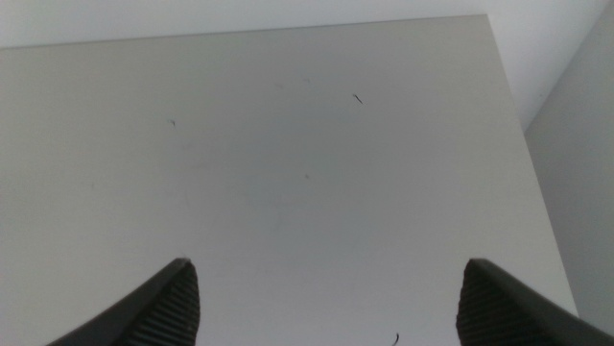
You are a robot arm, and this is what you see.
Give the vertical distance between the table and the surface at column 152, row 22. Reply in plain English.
Its height is 30 millimeters.
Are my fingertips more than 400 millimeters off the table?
No.
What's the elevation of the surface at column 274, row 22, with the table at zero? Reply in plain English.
It's 17 millimeters up.
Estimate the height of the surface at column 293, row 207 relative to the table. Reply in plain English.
Its height is 0 millimeters.
